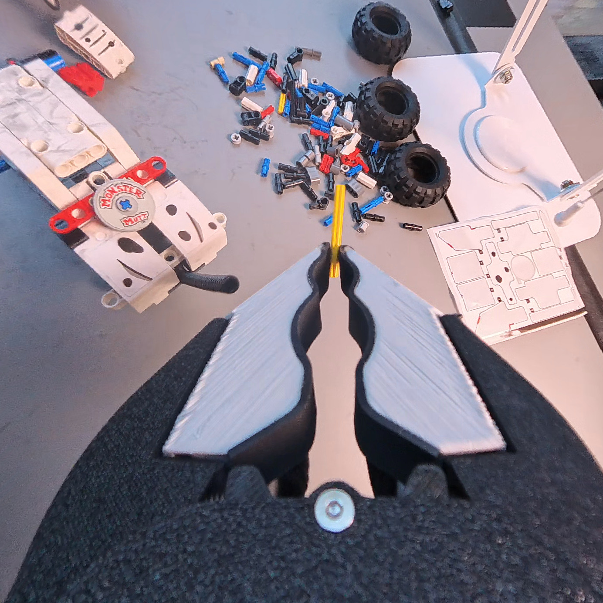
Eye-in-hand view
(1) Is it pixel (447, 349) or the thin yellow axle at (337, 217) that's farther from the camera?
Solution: The thin yellow axle at (337, 217)
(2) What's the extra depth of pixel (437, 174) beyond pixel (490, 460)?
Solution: Roughly 21.3 centimetres
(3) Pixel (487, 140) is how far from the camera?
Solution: Roughly 30.6 centimetres
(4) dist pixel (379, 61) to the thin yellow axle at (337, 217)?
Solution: Roughly 25.9 centimetres
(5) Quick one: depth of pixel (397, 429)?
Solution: Roughly 6.7 centimetres
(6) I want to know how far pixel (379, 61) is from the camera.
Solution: Roughly 31.2 centimetres
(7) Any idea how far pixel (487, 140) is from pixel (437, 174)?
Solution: Roughly 8.5 centimetres
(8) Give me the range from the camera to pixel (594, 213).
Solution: Roughly 31.8 centimetres
